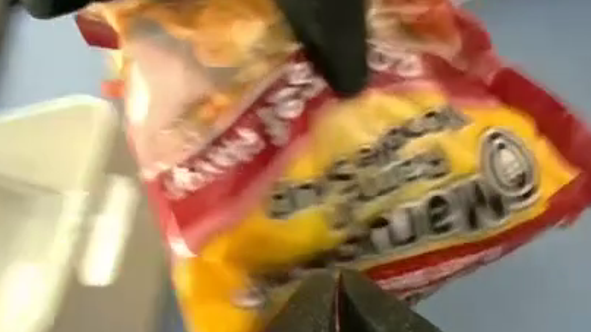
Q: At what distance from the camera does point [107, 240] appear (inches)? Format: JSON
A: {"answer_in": 9.0}
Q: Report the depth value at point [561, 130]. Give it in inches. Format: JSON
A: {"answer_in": 5.1}
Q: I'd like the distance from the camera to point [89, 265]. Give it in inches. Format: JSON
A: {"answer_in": 8.6}
